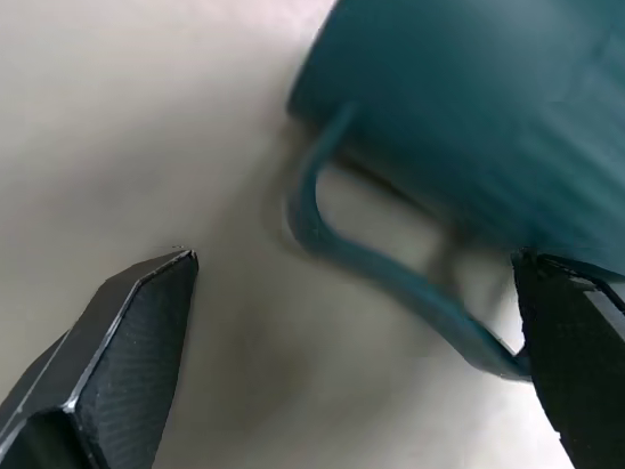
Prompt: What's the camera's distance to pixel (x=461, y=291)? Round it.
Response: Around 10 cm.

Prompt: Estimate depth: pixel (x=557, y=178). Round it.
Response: Around 9 cm.

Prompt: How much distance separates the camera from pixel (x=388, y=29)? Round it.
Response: Around 8 cm.

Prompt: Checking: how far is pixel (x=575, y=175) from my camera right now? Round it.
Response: Around 9 cm.

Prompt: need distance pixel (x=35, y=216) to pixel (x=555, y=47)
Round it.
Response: Around 11 cm.

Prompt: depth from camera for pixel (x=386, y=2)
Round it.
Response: Around 8 cm.

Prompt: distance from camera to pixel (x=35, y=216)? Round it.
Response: Around 10 cm.

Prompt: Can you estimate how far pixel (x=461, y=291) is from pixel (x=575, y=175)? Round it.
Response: Around 3 cm.

